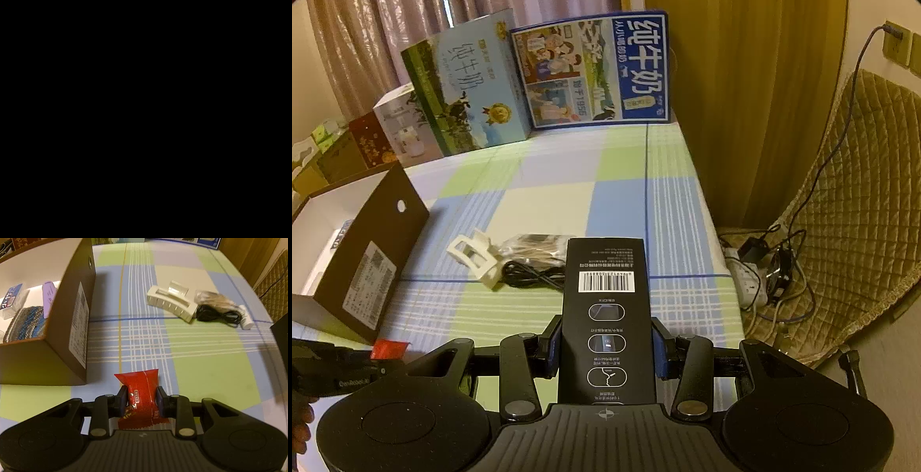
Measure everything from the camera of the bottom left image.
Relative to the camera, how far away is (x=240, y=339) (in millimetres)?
247

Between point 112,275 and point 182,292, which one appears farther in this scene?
point 112,275

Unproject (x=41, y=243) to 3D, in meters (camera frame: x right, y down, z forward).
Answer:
(-0.205, -0.220, 0.182)

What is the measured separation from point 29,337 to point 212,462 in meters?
0.264

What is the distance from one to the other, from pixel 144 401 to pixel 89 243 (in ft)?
0.894

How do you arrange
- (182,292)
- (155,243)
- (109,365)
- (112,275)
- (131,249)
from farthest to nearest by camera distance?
1. (155,243)
2. (131,249)
3. (112,275)
4. (182,292)
5. (109,365)

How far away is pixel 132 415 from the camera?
0.439ft

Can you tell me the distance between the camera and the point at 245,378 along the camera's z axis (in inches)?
8.30

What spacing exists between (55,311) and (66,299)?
0.031 m

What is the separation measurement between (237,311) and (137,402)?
24.8cm

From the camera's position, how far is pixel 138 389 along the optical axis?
0.143 metres

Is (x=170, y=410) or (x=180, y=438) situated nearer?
(x=180, y=438)

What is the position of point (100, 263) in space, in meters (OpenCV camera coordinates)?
(-0.112, -0.237, 0.324)

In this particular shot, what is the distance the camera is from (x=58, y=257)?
0.225 metres

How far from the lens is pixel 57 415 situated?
76mm

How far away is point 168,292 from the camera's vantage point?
0.798 feet

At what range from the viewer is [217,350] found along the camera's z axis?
0.233 m

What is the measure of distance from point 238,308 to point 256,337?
82 mm

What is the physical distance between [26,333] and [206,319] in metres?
0.317

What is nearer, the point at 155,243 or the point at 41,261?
the point at 41,261

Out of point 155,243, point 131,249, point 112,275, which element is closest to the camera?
point 112,275

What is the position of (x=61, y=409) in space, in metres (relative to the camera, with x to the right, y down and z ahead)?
(-0.052, 0.035, 0.080)

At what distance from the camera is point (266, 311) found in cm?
29.9
